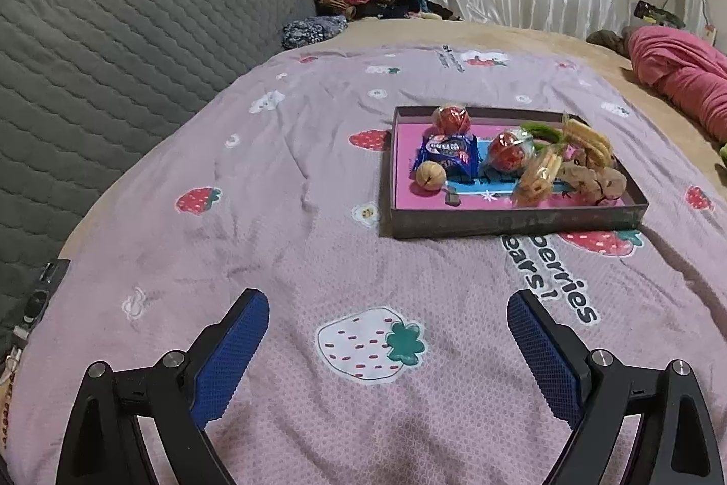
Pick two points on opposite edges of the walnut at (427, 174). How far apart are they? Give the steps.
True size ≈ 3.3 cm
Endpoints: (418, 168), (443, 185)
Apparent size = sqrt((443 - 418)^2 + (185 - 168)^2) = 30 px
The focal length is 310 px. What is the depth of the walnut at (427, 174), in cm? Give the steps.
Distance = focal length * true size / apparent size = 310 * 3.3 / 30 = 34.1 cm
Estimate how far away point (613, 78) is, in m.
0.76
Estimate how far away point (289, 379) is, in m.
0.18
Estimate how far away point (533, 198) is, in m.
0.32
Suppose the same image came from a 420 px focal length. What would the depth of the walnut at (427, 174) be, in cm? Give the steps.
Distance = focal length * true size / apparent size = 420 * 3.3 / 30 = 46.2 cm
